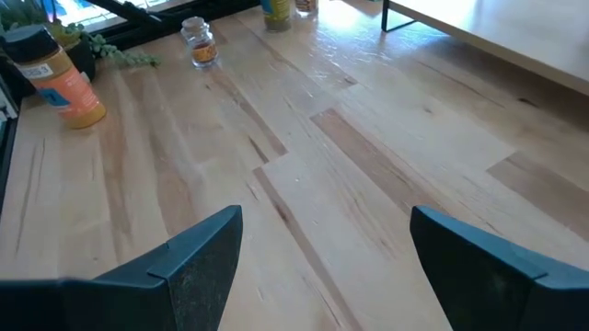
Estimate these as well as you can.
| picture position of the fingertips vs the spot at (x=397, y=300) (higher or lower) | Higher. |
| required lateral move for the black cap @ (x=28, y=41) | Left. |
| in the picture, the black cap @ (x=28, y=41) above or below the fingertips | Above. |
